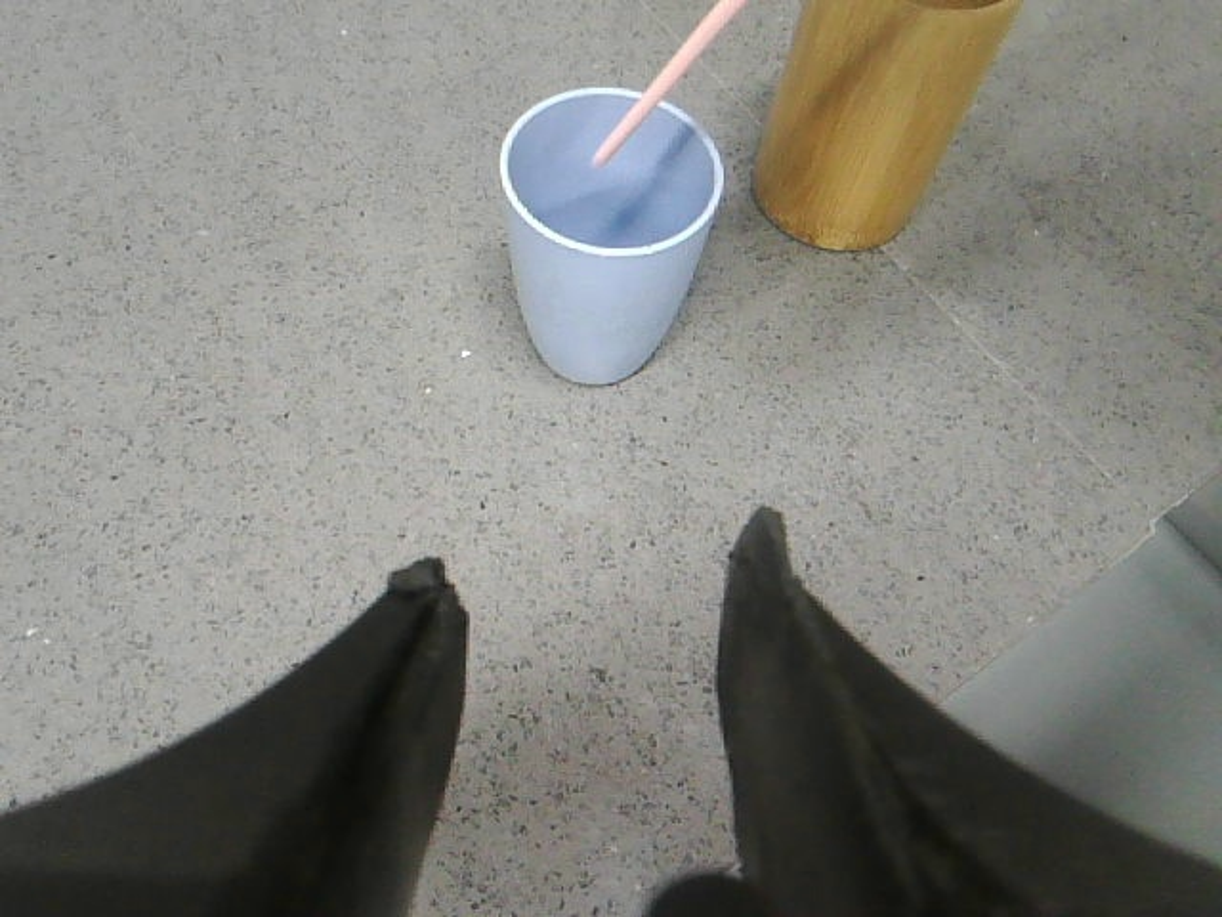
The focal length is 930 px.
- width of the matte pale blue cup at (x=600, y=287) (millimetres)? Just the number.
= 71
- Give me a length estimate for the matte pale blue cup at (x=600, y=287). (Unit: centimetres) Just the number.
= 11.4
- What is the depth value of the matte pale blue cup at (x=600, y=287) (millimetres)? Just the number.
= 326
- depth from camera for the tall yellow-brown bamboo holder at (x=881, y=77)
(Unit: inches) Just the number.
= 14.6
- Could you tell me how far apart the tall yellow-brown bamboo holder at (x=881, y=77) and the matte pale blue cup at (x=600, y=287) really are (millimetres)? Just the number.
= 147
